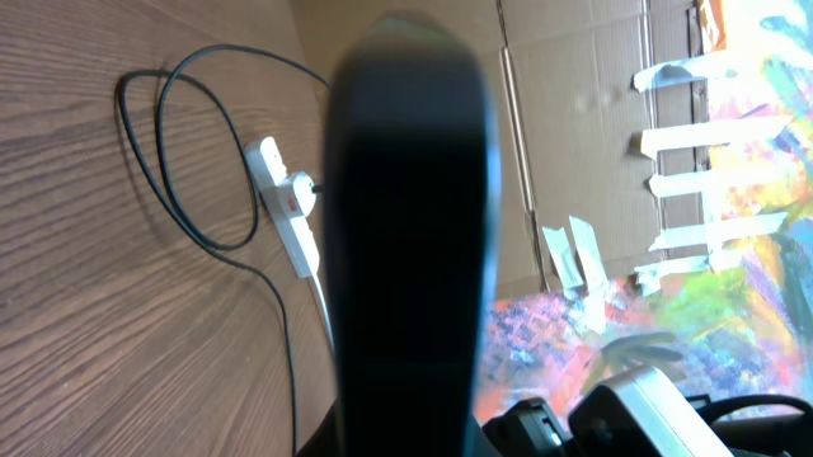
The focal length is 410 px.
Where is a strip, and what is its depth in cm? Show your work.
Position in the image: (738, 131)
Opposite edges: (639, 146), (784, 127)
Apparent size = √((784 - 639)² + (146 - 127)²) = 146 px
Actual size ≈ 33.1 cm
Depth = focal length × actual size / apparent size = 410 × 33.1 / 146 = 93.0 cm
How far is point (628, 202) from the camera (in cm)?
101.0
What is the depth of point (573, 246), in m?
1.049
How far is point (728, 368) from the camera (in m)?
1.153
